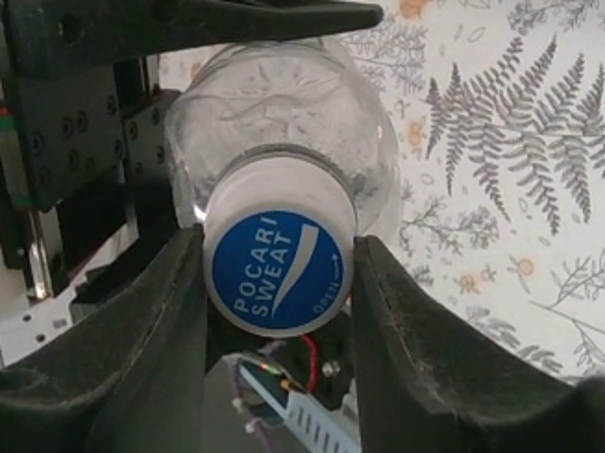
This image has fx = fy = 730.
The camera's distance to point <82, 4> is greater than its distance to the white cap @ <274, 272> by 5.3 cm.
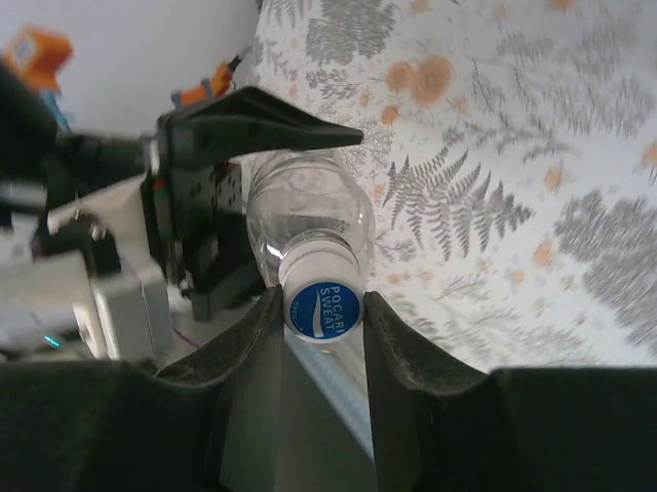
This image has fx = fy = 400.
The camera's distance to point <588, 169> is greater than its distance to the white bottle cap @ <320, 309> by 16.7 cm.
